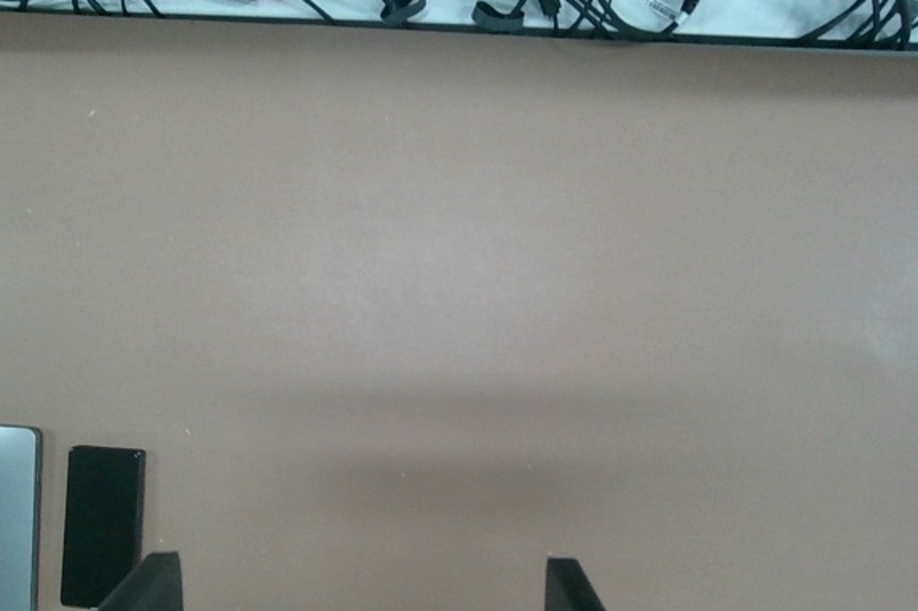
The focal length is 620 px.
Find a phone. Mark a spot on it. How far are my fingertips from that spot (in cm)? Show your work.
Where the fingertips would meet: at (370, 571), depth: about 16.4 cm
Phone: at (102, 524), depth: about 59.9 cm
Ahead = object depth - fingertip depth = 59.9 - 16.4 = 43.5 cm
Right of the fingertips: about -29.0 cm
Down from the fingertips: about 11.3 cm
Distance = sqrt(ahead^2 + right^2 + down^2) = sqrt(43.5^2 + (-29.0)^2 + 11.3^2) = 53.5 cm
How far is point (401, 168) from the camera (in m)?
0.582
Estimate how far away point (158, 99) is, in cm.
58.4
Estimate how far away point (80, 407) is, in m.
0.598
